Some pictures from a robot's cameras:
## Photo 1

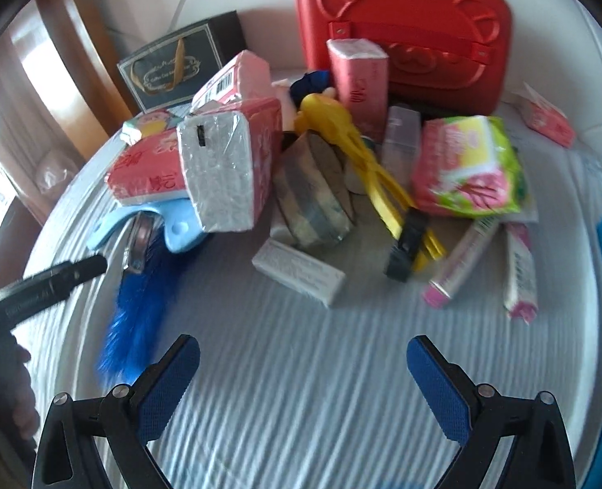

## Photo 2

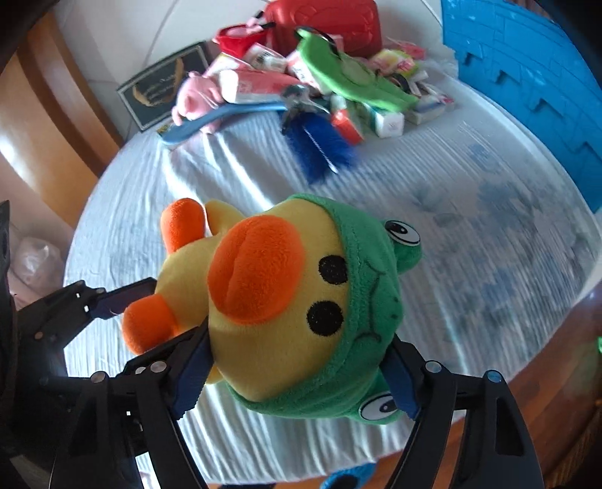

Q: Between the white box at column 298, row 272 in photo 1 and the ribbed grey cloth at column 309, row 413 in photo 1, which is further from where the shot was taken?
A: the white box
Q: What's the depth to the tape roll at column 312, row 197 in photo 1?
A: 179 mm
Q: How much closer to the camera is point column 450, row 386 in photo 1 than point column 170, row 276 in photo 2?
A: 62 mm
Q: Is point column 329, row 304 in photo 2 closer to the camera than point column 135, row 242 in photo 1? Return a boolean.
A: true
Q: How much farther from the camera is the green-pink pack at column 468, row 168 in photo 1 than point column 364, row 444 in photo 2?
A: 46 mm
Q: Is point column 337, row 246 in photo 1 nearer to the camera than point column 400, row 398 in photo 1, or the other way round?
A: point column 400, row 398 in photo 1
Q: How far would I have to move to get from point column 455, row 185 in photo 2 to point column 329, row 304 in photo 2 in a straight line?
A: 241 mm
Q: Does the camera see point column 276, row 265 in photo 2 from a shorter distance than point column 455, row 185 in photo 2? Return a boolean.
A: true
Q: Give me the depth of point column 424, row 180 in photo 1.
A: 197 mm
